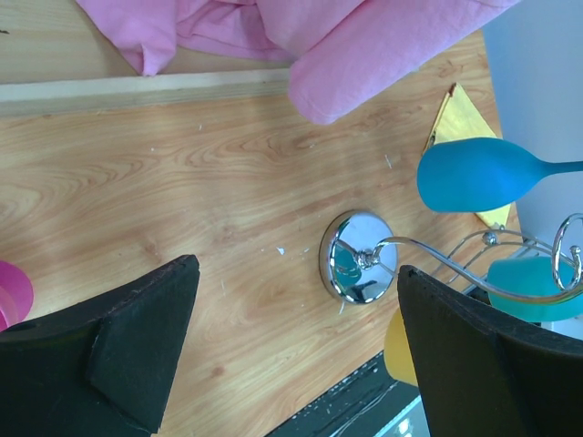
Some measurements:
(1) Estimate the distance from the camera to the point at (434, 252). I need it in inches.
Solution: Relative to the camera, the point at (434, 252) sits at a depth of 17 inches.
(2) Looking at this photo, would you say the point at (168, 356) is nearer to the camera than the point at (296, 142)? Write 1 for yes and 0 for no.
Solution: 1
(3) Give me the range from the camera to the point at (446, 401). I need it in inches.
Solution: Looking through the camera, the point at (446, 401) is about 4 inches away.
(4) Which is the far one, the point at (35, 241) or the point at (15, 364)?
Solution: Of the point at (35, 241) and the point at (15, 364), the more remote from the camera is the point at (35, 241).
